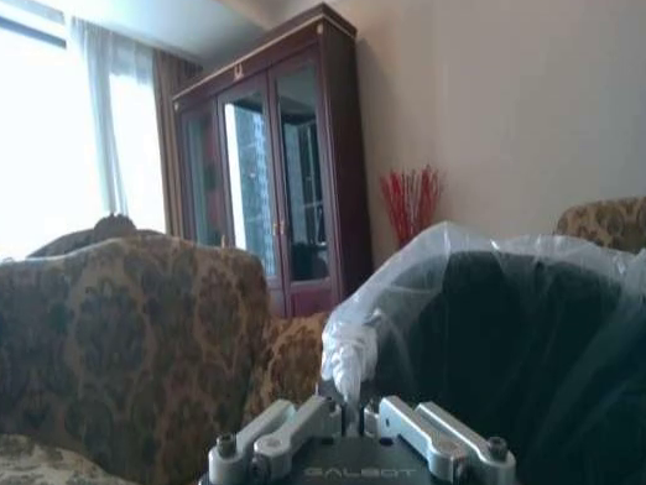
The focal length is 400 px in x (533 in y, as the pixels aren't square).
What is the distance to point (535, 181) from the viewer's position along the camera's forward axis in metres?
2.193

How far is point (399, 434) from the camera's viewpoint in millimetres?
141

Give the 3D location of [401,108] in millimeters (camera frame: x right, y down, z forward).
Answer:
(513, -661, 2643)

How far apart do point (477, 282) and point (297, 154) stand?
245.5 cm

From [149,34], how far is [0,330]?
2.665 metres

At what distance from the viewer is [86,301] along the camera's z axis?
1.010 meters

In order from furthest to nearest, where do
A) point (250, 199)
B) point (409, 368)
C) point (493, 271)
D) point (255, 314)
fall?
1. point (250, 199)
2. point (255, 314)
3. point (493, 271)
4. point (409, 368)

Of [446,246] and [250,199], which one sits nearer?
[446,246]

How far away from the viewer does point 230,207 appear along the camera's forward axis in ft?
9.939

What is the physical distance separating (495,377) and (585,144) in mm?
2256

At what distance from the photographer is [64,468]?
0.642m

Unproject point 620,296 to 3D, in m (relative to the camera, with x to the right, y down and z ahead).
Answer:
(0.171, 0.023, 0.227)

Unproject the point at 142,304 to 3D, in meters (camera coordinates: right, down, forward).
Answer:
(-0.507, 0.131, 1.127)

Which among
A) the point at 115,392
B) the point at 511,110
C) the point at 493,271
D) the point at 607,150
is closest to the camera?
the point at 493,271

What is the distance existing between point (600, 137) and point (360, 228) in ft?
4.468

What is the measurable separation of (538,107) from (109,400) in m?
2.247

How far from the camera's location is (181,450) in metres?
1.096

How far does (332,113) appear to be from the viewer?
2498mm

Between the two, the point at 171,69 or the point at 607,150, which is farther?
the point at 171,69

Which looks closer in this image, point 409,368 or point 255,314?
point 409,368

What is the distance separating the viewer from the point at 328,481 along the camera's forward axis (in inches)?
4.72

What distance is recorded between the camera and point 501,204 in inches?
90.21

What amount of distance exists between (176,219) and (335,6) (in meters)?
1.774
